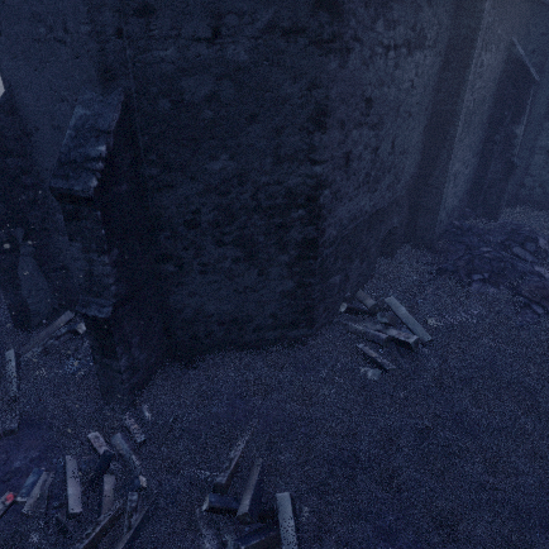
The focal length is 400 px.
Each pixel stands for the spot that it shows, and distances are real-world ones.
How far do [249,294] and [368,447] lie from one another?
3.38 m

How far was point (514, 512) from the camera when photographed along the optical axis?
17.0ft

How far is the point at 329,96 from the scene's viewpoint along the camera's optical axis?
21.2 feet

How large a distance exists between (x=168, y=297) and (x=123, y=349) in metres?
1.28

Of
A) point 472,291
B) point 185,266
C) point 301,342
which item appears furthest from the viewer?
point 472,291

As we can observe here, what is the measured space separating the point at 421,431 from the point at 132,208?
18.9 ft

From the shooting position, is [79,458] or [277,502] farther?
[79,458]

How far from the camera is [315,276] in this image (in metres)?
7.88

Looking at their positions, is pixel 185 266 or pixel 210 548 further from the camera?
pixel 185 266

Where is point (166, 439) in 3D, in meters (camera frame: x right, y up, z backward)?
(-1.72, -2.63, -6.21)

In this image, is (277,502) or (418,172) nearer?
(277,502)

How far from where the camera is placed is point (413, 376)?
750 centimetres

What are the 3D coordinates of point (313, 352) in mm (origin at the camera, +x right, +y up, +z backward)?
(792, -1643, -8343)

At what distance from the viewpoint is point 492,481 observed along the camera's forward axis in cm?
595

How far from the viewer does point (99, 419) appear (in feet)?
22.3

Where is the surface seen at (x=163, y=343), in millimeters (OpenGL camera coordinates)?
(-2142, -1352, -7682)

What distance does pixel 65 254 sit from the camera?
841 cm

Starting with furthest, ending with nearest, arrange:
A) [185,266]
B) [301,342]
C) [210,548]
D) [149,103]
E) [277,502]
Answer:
[301,342] > [185,266] > [149,103] > [277,502] > [210,548]

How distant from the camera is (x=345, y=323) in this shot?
9062 mm

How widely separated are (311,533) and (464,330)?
5.62m

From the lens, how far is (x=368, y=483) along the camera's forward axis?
18.4 ft

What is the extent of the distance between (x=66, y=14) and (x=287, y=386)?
21.3 ft

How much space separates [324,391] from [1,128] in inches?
291
